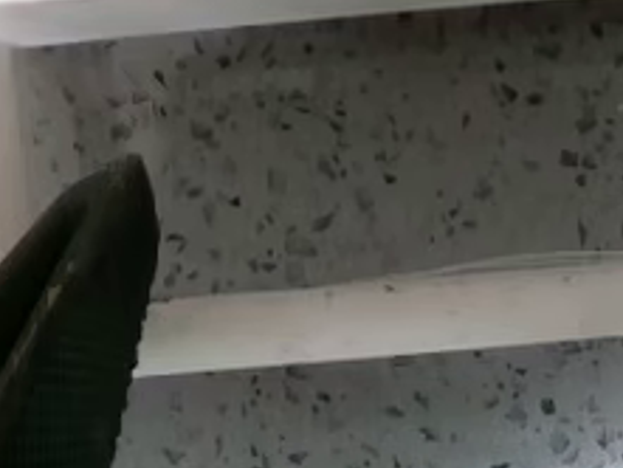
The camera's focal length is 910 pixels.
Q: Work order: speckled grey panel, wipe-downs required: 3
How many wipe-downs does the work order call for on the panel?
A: The work order calls for 3 wipe-downs.
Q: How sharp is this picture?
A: The picture is soft and somewhat blurry, with little fine detail.
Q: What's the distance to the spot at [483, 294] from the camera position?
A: roughly 121 mm
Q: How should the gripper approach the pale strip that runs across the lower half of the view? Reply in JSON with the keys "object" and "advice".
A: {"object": "pale strip", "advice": "Approach slowly and touch it gently, since it is unclear whether it is fixed in place."}
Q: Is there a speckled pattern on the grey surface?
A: Yes, there is.
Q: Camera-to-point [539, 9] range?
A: roughly 159 mm
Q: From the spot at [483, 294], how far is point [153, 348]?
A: roughly 45 mm
